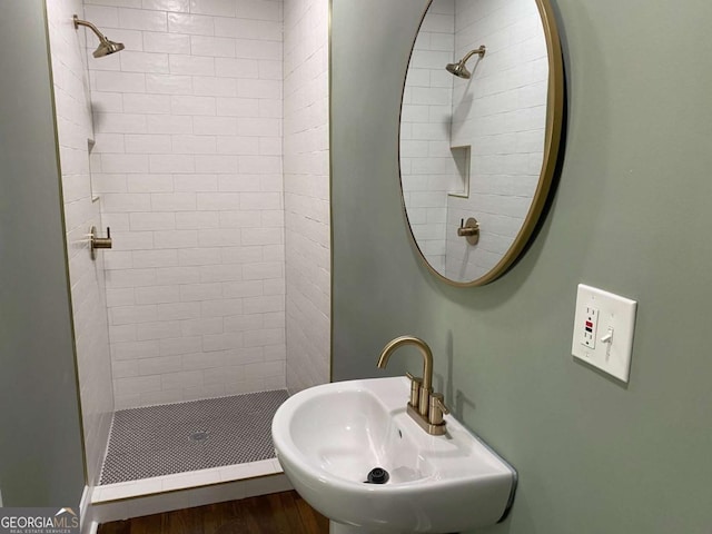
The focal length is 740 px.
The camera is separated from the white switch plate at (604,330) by 108.1 cm.
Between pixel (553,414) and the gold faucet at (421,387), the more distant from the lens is the gold faucet at (421,387).
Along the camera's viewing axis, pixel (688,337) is 97.5 cm out.
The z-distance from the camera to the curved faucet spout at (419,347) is 146.1 cm.
